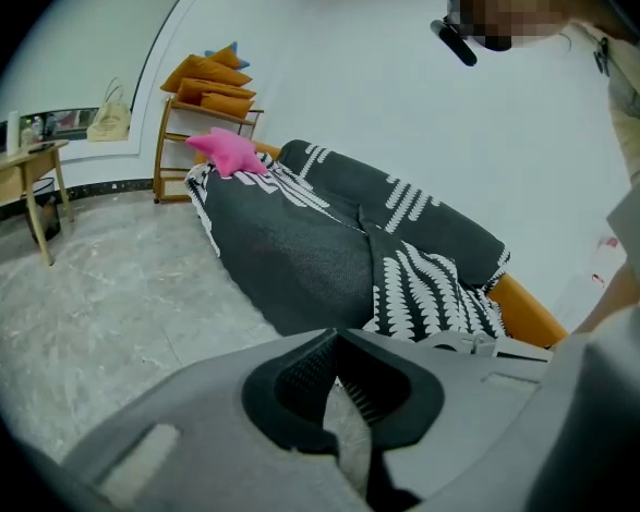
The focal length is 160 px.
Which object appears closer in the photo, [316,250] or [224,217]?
[316,250]

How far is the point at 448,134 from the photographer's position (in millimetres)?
597

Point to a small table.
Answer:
(26, 183)

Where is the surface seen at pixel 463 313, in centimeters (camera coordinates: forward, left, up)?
(31.9, -36.1, -15.0)

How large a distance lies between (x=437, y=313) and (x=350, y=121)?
112.8 cm

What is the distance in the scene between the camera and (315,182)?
0.943 meters

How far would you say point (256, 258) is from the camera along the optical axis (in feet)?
1.550

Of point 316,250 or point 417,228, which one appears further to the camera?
point 417,228

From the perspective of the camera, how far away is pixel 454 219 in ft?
2.139

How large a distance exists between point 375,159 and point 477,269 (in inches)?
31.80

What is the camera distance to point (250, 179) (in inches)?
24.57

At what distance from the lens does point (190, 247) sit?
71.1cm

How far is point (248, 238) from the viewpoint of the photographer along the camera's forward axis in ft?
1.556

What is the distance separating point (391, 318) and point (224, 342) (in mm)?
501

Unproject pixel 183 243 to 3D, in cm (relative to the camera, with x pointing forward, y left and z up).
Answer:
(71.4, 69.3, 5.8)

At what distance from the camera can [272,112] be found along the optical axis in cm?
111.8

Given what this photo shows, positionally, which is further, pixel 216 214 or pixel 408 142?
pixel 408 142

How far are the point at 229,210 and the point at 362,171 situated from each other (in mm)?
704

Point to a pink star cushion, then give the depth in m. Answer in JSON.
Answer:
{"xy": [228, 153], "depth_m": 0.578}
